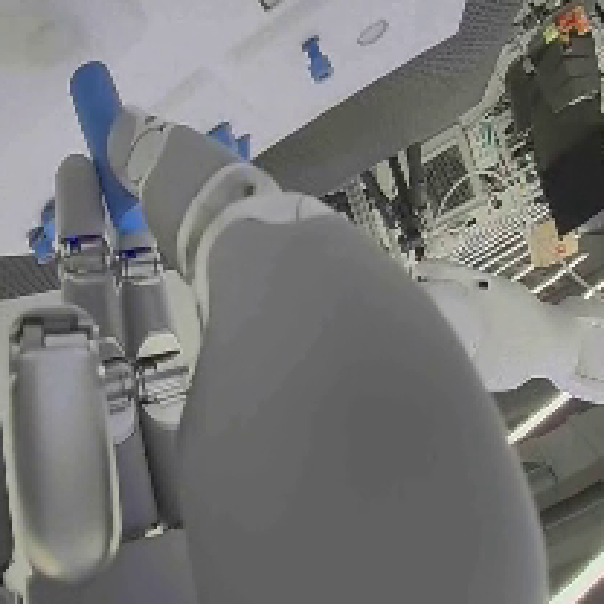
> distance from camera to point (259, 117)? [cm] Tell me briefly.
Approximately 27.8 centimetres.
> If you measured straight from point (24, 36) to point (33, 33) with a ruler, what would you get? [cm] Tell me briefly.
About 0.3 centimetres.
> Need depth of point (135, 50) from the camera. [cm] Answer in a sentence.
That's 14.8 centimetres.
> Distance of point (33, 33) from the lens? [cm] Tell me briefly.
10.5 centimetres, roughly.
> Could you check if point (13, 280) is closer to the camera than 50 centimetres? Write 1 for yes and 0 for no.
1
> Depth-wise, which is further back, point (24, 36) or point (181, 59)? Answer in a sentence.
That's point (181, 59).
